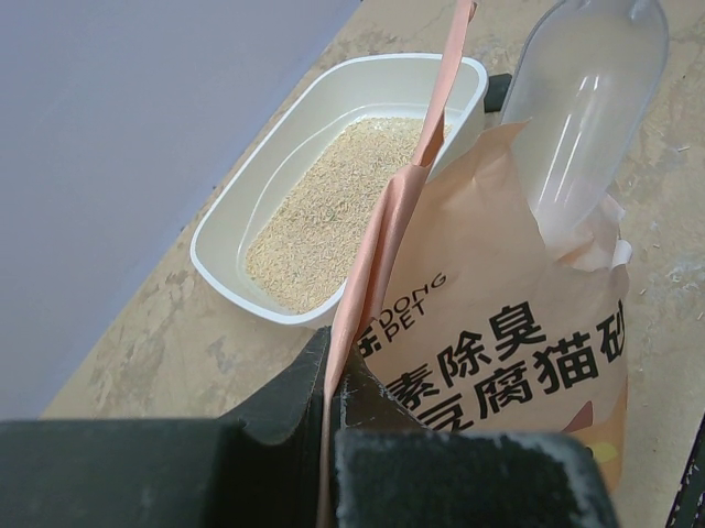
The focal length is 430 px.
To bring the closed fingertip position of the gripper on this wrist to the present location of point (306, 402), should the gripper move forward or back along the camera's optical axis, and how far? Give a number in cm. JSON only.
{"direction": "back", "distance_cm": 6.4}

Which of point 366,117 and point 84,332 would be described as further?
point 84,332

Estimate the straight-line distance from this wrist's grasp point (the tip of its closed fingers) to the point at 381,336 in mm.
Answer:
26

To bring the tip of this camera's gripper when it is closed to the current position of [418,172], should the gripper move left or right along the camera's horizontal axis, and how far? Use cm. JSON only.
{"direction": "right", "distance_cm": 2.4}

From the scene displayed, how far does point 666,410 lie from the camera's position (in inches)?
11.43

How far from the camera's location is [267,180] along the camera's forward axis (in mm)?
590

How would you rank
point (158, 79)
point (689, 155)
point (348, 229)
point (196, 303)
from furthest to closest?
point (158, 79)
point (196, 303)
point (348, 229)
point (689, 155)

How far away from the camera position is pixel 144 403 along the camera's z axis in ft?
1.762

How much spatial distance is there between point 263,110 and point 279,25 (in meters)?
0.154

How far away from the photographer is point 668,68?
17.19 inches

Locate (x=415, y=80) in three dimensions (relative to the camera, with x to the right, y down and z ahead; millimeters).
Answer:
(71, -237, 541)

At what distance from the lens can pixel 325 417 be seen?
82mm

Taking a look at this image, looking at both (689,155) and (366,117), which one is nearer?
(689,155)

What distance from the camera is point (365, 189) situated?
1.758 feet

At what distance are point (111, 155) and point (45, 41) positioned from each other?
0.517 feet

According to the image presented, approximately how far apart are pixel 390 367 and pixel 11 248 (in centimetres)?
64.1

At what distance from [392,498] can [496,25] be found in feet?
2.336

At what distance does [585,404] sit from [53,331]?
0.722 m

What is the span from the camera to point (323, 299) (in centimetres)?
48.0

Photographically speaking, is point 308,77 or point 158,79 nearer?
point 158,79

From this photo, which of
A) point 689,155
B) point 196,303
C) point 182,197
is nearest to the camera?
point 689,155

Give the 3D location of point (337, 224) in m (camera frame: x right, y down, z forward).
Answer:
(-0.027, -0.052, 0.526)

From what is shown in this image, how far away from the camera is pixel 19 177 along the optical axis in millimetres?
569

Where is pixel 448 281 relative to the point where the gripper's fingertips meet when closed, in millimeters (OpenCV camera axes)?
(44, -19, 26)

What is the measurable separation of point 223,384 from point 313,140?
1.159 ft

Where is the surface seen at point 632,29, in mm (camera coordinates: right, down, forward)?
(116, -102, 181)

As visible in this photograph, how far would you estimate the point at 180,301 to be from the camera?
0.614 metres
